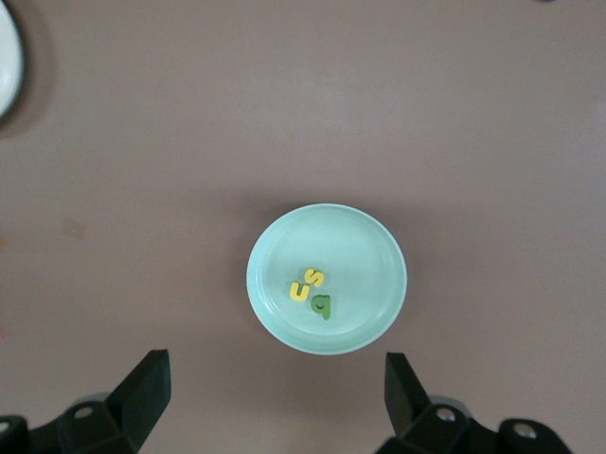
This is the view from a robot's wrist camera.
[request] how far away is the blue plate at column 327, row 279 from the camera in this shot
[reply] Approx. 47.1 cm
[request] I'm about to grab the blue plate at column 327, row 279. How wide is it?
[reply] Approx. 19.4 cm
